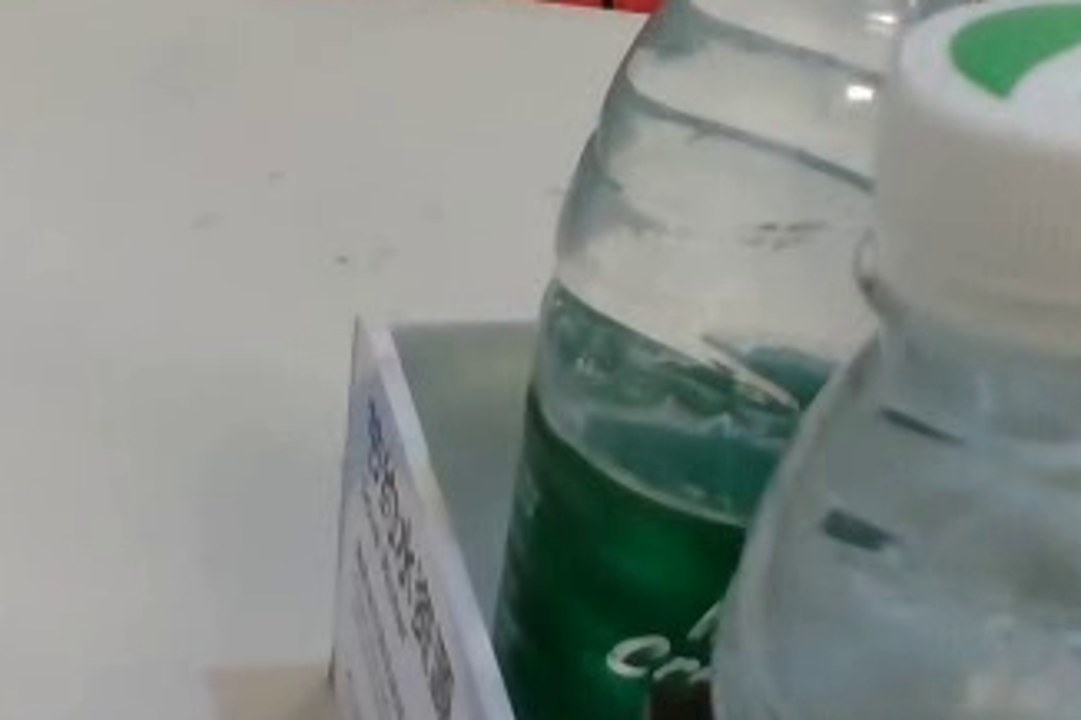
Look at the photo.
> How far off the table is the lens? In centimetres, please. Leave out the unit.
24.9
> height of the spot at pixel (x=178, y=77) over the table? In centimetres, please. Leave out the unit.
0.0
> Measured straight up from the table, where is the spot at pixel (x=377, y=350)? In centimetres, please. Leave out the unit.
8.0
